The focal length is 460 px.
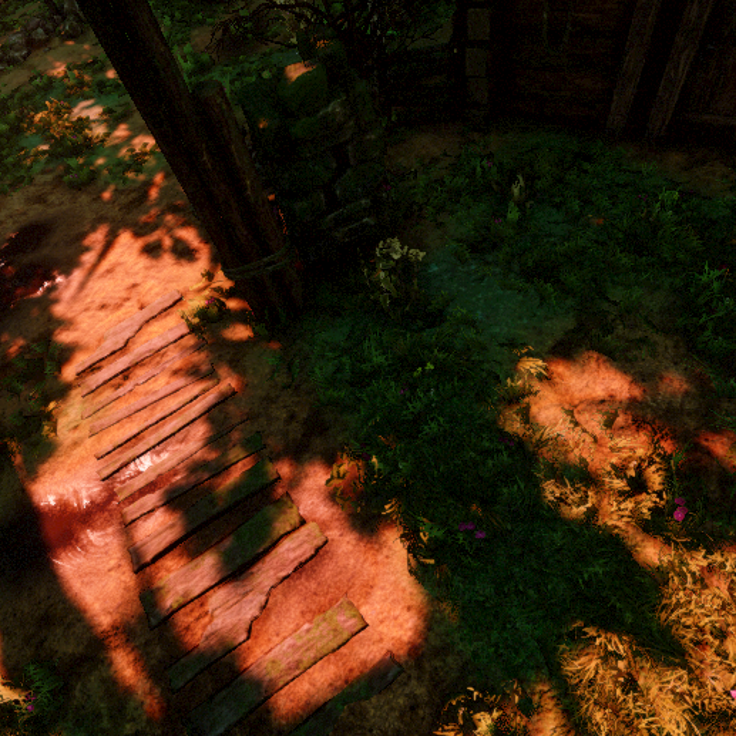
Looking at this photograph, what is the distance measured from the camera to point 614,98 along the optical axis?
18.5 ft

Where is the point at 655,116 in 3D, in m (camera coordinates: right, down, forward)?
(3.28, -2.87, 5.55)

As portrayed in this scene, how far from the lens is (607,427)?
3.70m

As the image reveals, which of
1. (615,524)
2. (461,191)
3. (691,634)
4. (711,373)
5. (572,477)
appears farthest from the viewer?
(461,191)

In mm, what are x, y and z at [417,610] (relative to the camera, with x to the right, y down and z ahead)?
(355, 1759, 3252)

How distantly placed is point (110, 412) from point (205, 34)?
1042 centimetres

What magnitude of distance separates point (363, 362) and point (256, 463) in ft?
4.50

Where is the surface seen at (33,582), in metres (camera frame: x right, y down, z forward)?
(-2.95, 1.90, 3.77)

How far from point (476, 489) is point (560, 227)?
320 centimetres

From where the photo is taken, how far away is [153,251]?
637 centimetres

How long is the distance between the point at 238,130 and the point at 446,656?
4137 mm

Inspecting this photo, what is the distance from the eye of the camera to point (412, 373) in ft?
13.4

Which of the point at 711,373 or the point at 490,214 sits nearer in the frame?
the point at 711,373

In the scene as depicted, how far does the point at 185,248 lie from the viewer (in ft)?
20.6

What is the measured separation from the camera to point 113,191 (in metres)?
7.46

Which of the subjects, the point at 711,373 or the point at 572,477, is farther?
the point at 711,373

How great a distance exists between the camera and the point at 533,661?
2.93 metres

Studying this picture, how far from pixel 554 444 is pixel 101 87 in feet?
38.1

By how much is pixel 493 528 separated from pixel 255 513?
198 centimetres

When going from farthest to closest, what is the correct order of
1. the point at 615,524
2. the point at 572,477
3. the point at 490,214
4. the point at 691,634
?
the point at 490,214, the point at 572,477, the point at 615,524, the point at 691,634

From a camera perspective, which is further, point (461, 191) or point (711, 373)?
point (461, 191)

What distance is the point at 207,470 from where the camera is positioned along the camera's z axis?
4180mm

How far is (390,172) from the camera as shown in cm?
633
